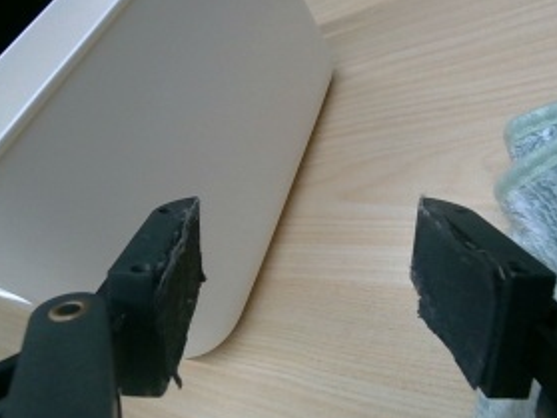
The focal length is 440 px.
please estimate depth for the point at column 280, row 401
approximately 20.0 cm
Tell me how far into the scene the point at column 508, row 93 sits, measured from the camera.
approximately 23.1 cm
How far away does the point at column 244, row 255 sit from the point where this was shot?
approximately 23.8 cm
Tell me the distance from the camera to the point at column 542, row 119.
approximately 16.4 cm
camera to the point at column 448, row 329 distance pls
approximately 8.6 cm
What's the camera depth reading for the point at column 226, row 383?
approximately 22.2 cm
please estimate depth for the point at column 370, row 137
approximately 26.9 cm
Kindly provide the distance between the point at column 226, row 383 and the point at column 370, row 137.
approximately 16.4 cm
